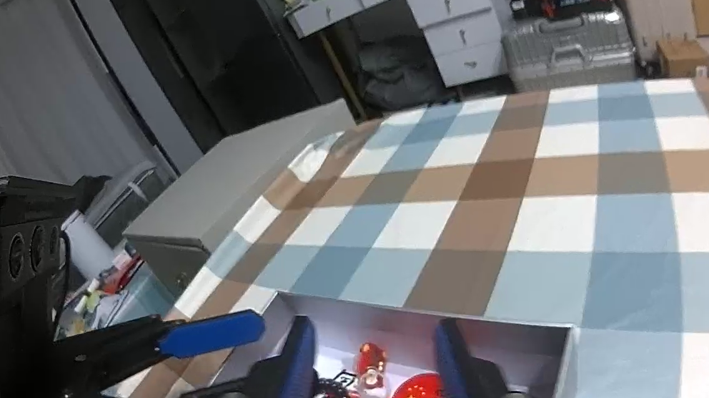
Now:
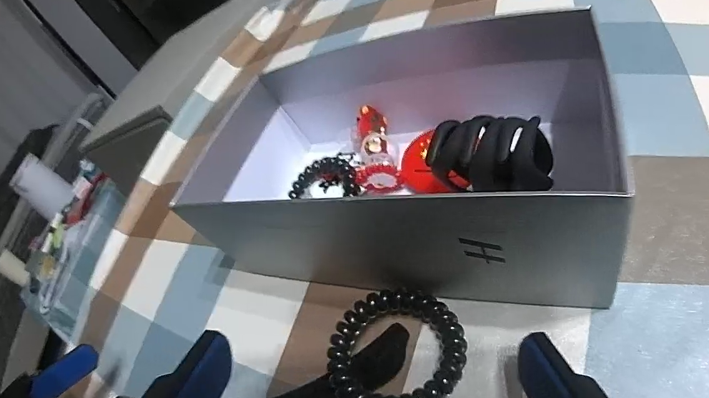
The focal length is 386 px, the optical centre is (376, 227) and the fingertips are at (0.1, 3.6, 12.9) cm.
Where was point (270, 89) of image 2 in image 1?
[289, 304]
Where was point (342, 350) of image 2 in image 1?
out of view
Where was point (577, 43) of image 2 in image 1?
[553, 348]
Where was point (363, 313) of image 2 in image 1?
out of view
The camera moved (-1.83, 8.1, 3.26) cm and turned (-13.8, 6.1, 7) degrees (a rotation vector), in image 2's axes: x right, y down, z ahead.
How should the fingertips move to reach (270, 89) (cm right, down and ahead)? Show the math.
In image 1: (289, 304)
Lens distortion: too large to triangulate
Estimated depth: about 21.1 cm
Right of the camera: about -6.3 cm
Down from the camera: about -8.2 cm
From the fingertips = (right, down, depth) - fingertips = (-6.3, -8.2, 21.1) - (0.1, 3.6, 12.9) = (-6.4, -11.8, 8.2) cm
Would closing now pinch that exact spot? no
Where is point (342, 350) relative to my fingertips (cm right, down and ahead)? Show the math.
In image 1: out of view, so can't triangulate
Estimated depth: about 13.7 cm
Right of the camera: about -1.3 cm
Down from the camera: about 4.5 cm
From the fingertips = (right, down, depth) - fingertips = (-1.3, 4.5, 13.7) - (0.1, 3.6, 12.9) = (-1.4, 0.9, 0.8) cm
Would closing now pinch that exact spot? maybe
